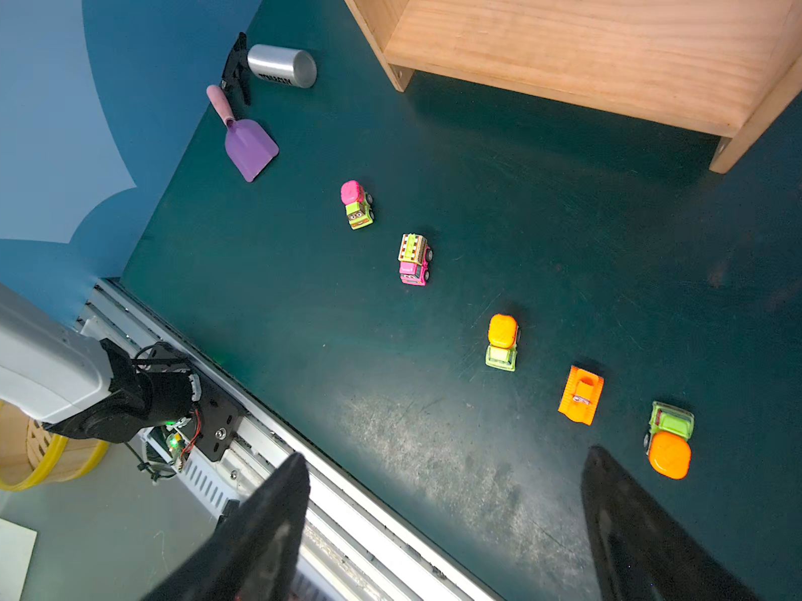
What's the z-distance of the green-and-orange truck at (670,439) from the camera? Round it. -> 26 cm
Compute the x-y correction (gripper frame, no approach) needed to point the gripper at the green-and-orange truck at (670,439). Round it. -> right: 18 cm, down: 14 cm
